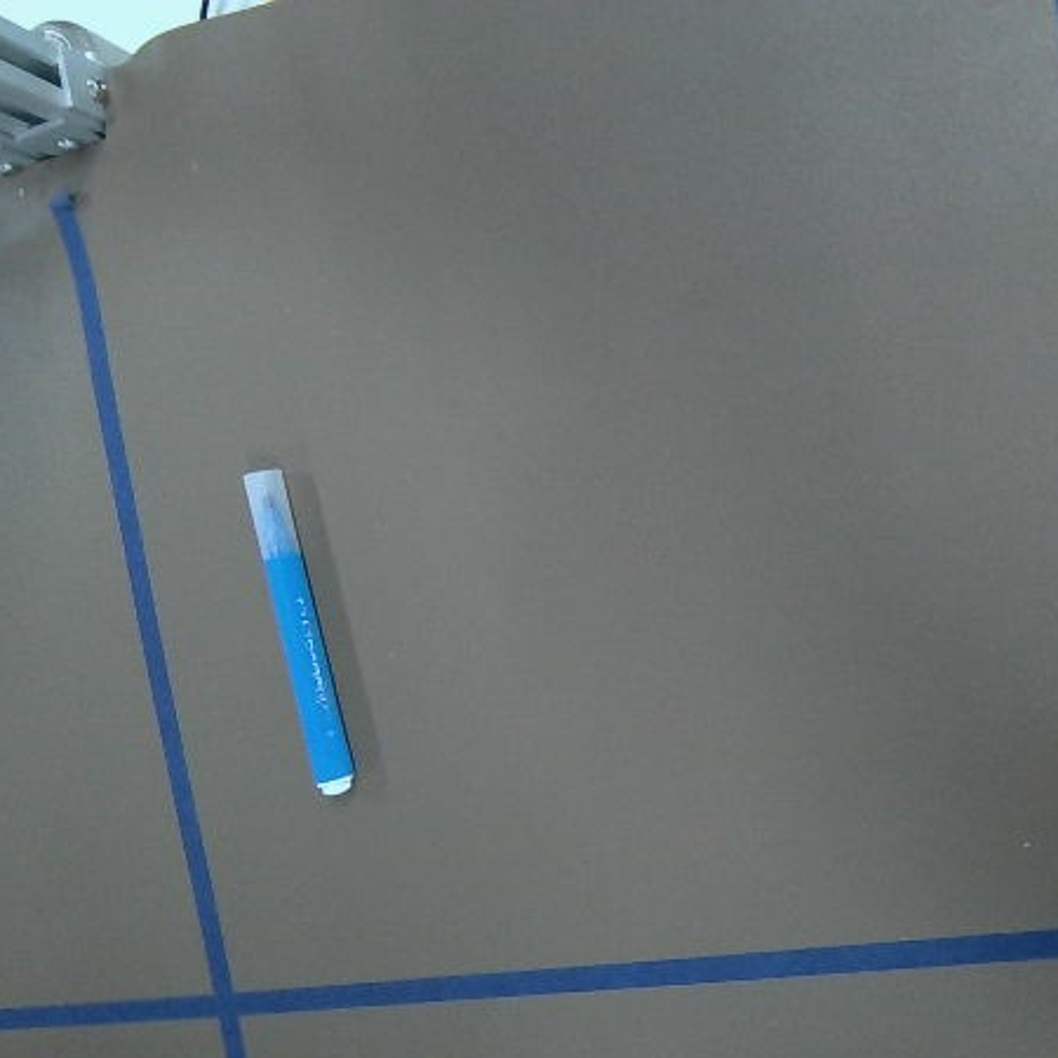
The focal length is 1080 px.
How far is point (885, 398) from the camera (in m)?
0.375
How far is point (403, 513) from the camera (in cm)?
43.1
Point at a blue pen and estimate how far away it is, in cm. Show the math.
Location: (302, 640)
Opposite edges: (261, 470), (339, 792)
Size in the image = √((339 − 261)² + (792 − 470)²) = 331 px
Real size ≈ 13.3 cm
Depth = focal length × real size ÷ size in the image = 1080 × 13.3 ÷ 331 = 43.4 cm
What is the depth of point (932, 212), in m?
0.368
